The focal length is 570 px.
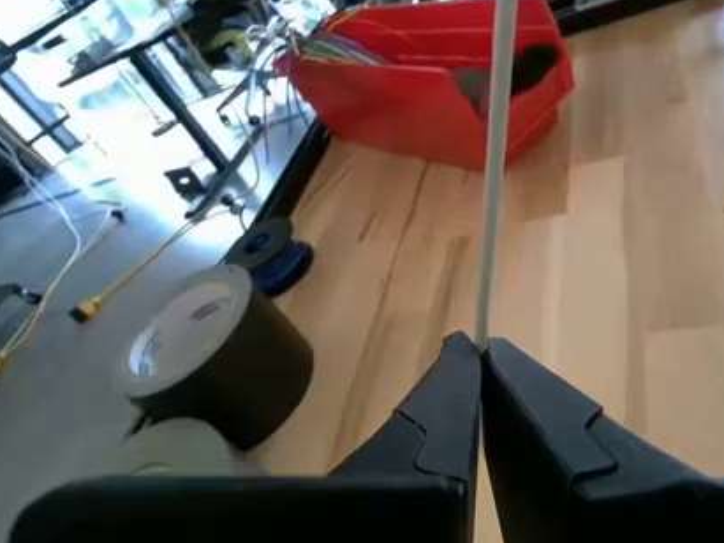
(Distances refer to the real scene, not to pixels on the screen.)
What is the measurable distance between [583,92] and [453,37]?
12.1 centimetres

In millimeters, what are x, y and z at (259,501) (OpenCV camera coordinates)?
(-6, 14, 36)

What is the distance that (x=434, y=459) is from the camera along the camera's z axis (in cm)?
6.1

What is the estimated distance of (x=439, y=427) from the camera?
0.227ft

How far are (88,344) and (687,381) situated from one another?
2345 millimetres

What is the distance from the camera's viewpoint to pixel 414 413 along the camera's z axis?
0.07 metres

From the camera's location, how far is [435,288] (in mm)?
386

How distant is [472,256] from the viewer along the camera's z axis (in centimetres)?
39.0

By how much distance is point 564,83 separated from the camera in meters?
0.43

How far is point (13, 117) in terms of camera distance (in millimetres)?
3823

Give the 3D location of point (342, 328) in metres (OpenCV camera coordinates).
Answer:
(-0.013, 0.040, 0.404)

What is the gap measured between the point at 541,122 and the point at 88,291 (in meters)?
2.55

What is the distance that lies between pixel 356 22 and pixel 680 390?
45.0 centimetres

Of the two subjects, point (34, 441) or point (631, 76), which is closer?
point (631, 76)

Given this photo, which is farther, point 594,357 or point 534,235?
point 534,235

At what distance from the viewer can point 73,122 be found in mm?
3844

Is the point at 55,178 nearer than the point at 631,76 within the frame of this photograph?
No

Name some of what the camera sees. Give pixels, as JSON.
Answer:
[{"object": "thin white cord", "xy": [492, 148]}]
